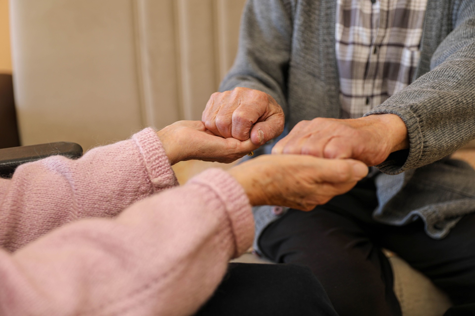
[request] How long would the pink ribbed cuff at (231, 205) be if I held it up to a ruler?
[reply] about 95 millimetres
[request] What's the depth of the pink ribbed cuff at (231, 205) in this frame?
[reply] about 436 millimetres
